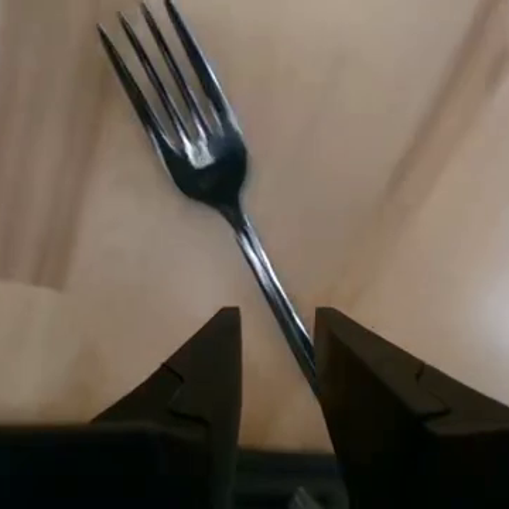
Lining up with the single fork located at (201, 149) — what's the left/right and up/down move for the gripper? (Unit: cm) Left by 1.9 cm and up by 4.0 cm.
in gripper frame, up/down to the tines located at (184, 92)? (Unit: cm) Up by 5.4 cm.
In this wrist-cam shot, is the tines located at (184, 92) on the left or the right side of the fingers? Left.
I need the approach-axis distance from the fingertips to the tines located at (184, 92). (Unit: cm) 2.3 cm.
